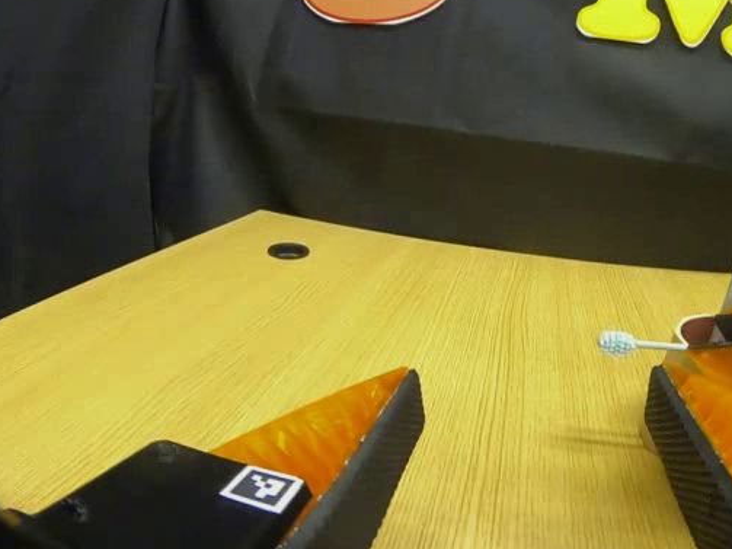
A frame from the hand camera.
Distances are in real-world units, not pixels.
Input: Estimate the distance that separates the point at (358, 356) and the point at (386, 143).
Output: 14.5 inches
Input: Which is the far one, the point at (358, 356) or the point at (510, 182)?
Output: The point at (510, 182)
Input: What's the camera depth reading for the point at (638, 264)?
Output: 22.2 inches
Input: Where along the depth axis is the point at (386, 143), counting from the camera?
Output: 24.0 inches
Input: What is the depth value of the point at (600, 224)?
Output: 22.0 inches
